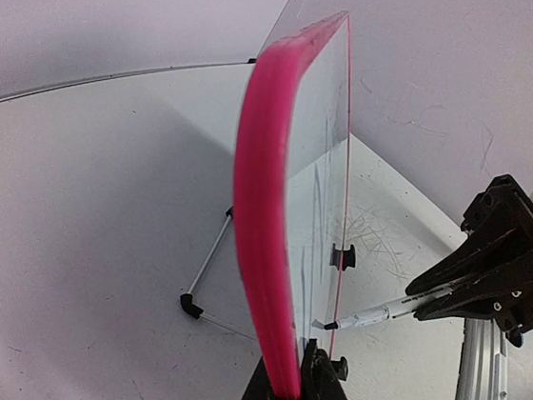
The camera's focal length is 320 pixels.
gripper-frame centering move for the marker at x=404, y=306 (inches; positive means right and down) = 2.3, 1.4
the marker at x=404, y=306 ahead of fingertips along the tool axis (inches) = 2.3
